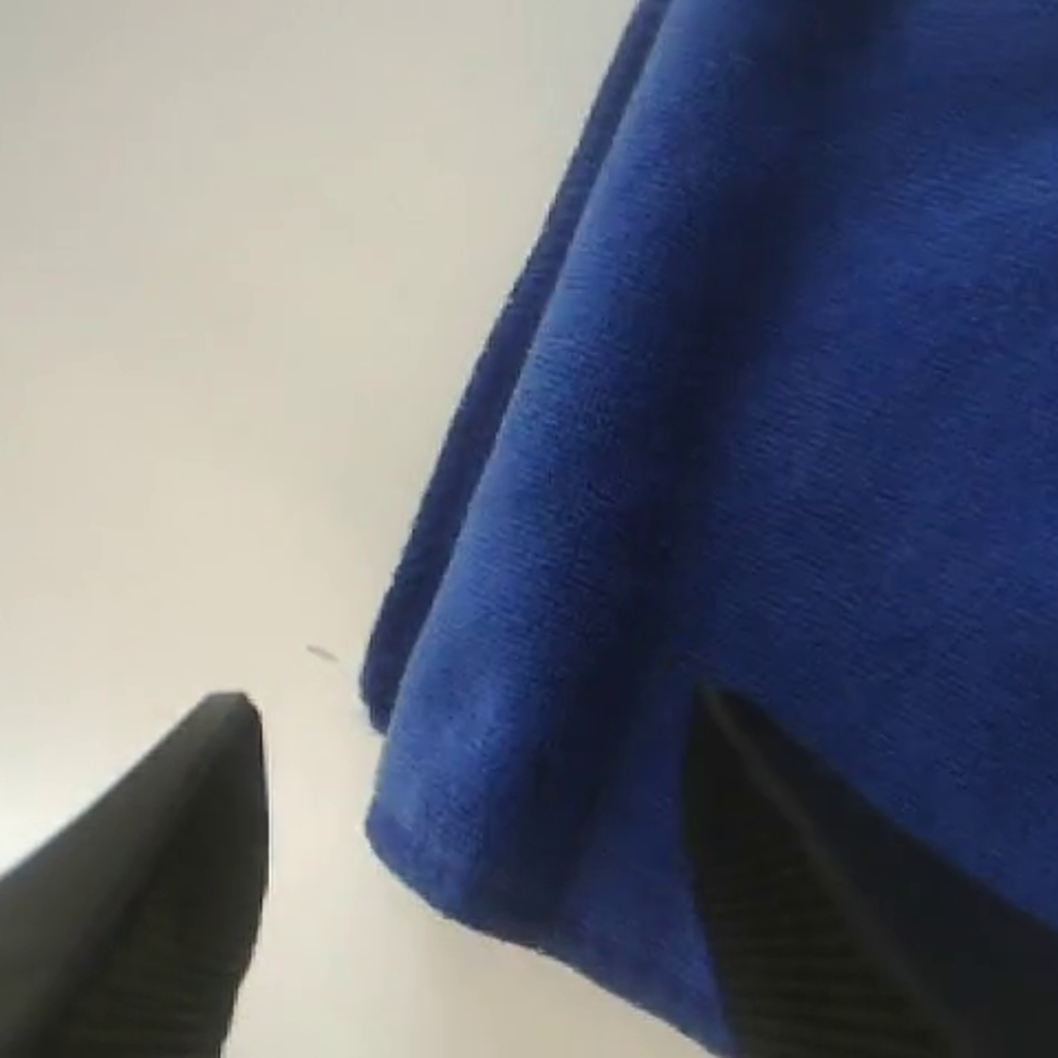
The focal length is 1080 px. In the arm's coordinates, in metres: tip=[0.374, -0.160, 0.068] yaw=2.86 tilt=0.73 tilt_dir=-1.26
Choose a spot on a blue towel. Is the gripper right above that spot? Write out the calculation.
Blue towel: pixel (805, 441)
Spot straight below the gripper: (568, 763)
Offset right in the image ≈ 0.032 m
Offset up in the image ≈ 0.044 m
Image right, in the arm's axes = (cos(yaw), sin(yaw)) = (cos(2.86), sin(2.86)) = (-0.961, 0.278)
Image up, in the arm's axes = (-sin(yaw), cos(yaw)) = (-0.278, -0.961)
Move = offset right × image right + offset up × image up = 0.032 × (-0.961, 0.278) + 0.044 × (-0.278, -0.961) = (-0.043, -0.033) m
New position = tip + move = (0.374, -0.160) + (-0.043, -0.033) = (0.331, -0.193) m
Length of the move = √((-0.043)² + (-0.033)²) = 0.054 m
Lined up (within 0.02 m)? 0.054 ≥ 0.02, so no
